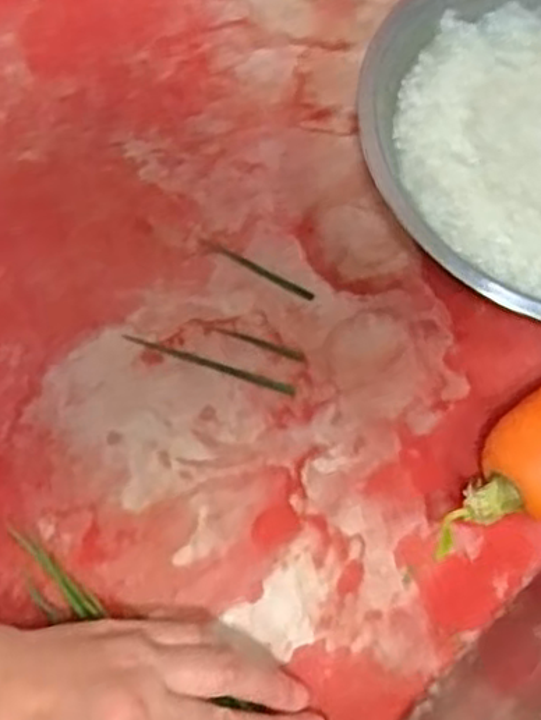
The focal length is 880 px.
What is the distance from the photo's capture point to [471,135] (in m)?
0.456

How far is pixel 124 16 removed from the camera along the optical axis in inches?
20.93

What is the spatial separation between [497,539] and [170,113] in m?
0.299

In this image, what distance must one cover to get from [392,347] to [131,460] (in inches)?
5.79

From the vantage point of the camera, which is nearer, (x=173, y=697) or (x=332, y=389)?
(x=173, y=697)

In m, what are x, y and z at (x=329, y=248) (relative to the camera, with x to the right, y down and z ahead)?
(0.034, -0.063, 0.489)

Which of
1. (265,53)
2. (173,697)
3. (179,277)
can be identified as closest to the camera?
(173,697)

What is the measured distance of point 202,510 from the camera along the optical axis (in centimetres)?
44.4

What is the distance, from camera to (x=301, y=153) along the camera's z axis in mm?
508

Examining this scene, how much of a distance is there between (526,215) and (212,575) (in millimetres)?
236

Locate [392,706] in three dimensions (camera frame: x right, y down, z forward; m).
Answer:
(0.055, 0.154, 0.418)

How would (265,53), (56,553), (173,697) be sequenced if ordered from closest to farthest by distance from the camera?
(173,697), (56,553), (265,53)

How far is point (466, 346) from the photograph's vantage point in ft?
1.559

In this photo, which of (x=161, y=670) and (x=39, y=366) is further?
(x=39, y=366)

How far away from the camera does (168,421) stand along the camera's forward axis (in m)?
0.457

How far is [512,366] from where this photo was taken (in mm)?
470

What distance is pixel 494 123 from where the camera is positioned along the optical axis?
0.464 m

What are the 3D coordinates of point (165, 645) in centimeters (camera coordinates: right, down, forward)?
(-4.4, 11.9, 39.3)

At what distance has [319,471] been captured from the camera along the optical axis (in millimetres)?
451

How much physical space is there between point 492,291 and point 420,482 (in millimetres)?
105

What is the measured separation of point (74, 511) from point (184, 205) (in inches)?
6.88

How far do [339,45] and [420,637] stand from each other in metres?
0.345
